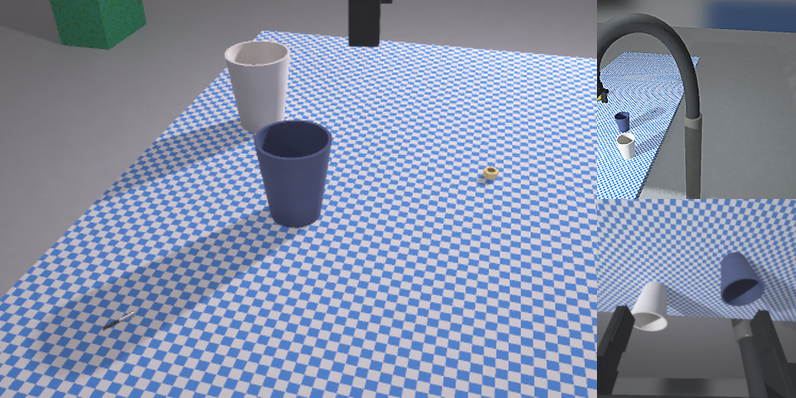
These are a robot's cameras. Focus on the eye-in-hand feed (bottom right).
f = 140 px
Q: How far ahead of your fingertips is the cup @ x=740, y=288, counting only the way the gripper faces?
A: 4.3 inches forward.
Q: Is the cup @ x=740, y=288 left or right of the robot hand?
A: Right, that's it.
